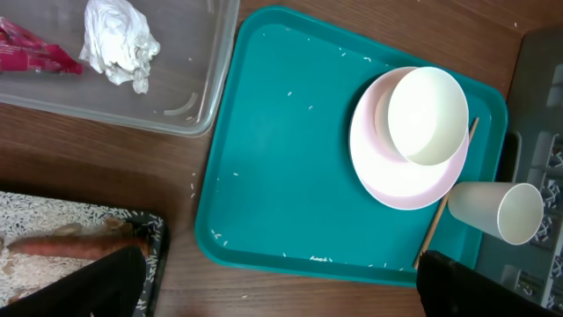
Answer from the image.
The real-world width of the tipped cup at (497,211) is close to 7 centimetres.
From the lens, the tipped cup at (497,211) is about 34 centimetres away.
